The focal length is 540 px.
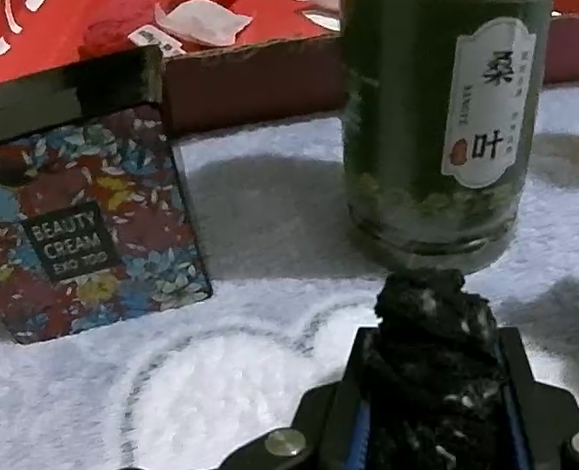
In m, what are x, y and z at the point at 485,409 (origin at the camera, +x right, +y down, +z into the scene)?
(0.032, 0.031, 0.084)

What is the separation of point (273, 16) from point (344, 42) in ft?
0.706

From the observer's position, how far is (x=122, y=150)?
0.123m

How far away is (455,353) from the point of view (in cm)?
9.0

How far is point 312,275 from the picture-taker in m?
0.162

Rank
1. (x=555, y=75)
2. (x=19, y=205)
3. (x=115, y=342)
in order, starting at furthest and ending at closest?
(x=555, y=75)
(x=115, y=342)
(x=19, y=205)

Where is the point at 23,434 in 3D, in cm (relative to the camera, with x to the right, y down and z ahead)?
(-7.7, 5.3, 12.7)

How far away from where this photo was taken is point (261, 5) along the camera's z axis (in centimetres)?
35.1

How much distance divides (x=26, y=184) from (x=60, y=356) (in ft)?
0.175

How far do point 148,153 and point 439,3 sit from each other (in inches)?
2.98

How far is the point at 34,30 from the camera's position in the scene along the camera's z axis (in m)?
0.286

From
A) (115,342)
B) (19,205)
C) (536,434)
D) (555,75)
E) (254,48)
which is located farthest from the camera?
(555,75)

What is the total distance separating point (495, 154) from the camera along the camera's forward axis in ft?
0.421

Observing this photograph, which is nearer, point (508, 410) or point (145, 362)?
point (508, 410)

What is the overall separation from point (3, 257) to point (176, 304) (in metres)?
0.054

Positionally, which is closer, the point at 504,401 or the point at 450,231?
the point at 504,401

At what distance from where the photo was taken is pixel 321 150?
0.210 m

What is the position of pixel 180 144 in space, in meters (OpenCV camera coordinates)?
(-0.048, -0.037, 0.222)

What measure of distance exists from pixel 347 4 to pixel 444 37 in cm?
2.9

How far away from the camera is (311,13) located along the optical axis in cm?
32.4

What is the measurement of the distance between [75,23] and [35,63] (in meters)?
0.067

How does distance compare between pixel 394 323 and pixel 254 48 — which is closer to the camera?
pixel 394 323

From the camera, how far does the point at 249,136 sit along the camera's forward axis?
221 millimetres
